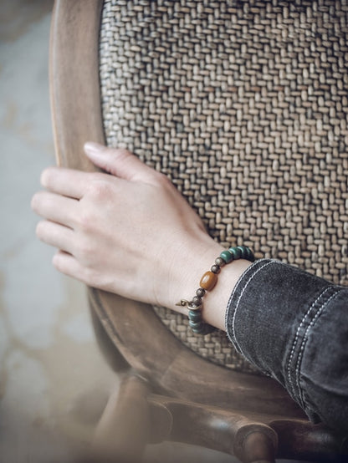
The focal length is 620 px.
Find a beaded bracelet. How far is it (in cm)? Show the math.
Pixel: (210, 285)
Opposite edges: (189, 324), (237, 246)
Size in pixels = √((237 − 189)² + (324 − 246)²) = 92 px
True size ≈ 6.0 cm
Depth = focal length × true size / size in pixels = 620 × 6.0 / 92 = 40.4 cm
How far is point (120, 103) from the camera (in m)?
0.420
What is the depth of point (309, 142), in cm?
43.0
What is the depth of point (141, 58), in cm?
41.8
